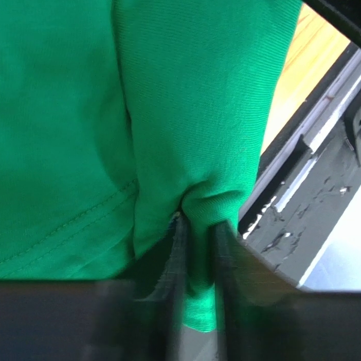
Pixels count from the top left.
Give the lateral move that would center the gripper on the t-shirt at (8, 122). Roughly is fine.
Left: 6cm
